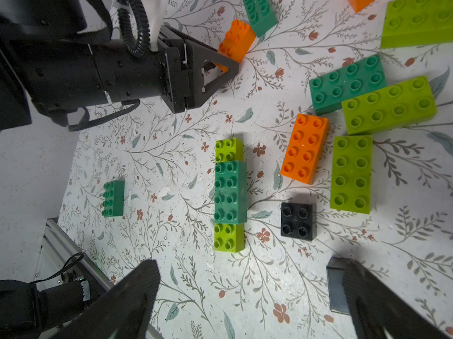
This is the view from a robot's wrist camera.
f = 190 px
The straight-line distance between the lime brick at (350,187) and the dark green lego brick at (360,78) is 9.5 cm.
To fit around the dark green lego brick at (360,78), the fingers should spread 3.1 cm.
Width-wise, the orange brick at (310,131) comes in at 3.4 cm.
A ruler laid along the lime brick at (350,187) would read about 6.3 cm.
